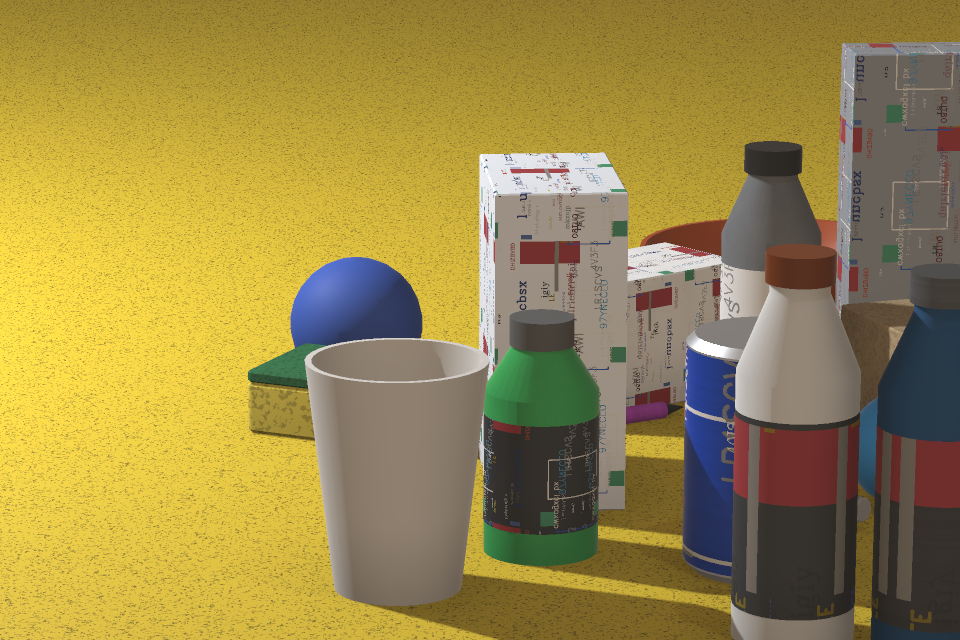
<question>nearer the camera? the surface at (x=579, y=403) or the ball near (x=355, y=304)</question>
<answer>The surface at (x=579, y=403)</answer>
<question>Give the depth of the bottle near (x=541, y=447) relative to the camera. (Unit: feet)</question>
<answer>About 5 feet</answer>
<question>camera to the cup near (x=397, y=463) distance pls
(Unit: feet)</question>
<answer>About 5 feet</answer>
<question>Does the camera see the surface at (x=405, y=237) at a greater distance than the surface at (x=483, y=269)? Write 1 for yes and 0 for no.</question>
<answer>1</answer>
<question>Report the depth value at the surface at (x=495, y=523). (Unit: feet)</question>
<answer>About 5 feet</answer>
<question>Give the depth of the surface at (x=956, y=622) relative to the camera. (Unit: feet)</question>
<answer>About 5 feet</answer>
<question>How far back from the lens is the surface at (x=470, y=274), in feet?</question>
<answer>About 7 feet</answer>
